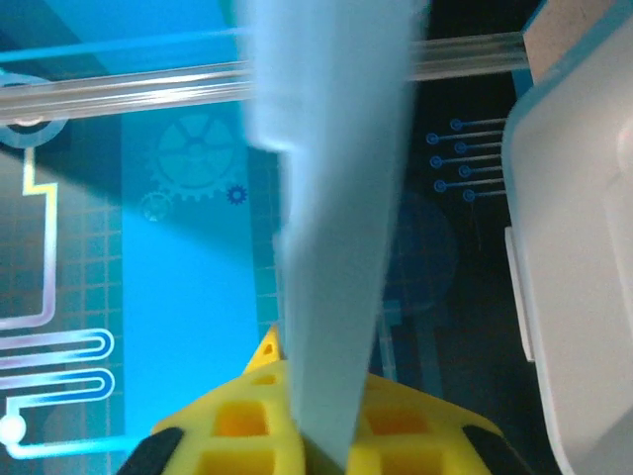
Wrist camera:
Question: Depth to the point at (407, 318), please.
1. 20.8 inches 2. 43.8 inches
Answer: 1

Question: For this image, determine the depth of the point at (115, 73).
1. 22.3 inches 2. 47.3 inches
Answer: 1

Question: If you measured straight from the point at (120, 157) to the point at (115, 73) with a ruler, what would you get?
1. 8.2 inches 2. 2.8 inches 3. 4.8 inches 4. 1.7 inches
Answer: 3

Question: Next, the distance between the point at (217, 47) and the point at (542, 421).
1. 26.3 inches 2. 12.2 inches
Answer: 1

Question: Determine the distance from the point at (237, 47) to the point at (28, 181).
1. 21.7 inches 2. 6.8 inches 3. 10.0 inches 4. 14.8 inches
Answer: 4

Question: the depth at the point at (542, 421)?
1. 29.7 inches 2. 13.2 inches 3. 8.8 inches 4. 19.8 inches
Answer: 4

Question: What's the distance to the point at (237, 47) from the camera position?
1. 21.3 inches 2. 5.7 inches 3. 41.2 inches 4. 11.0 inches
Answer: 1

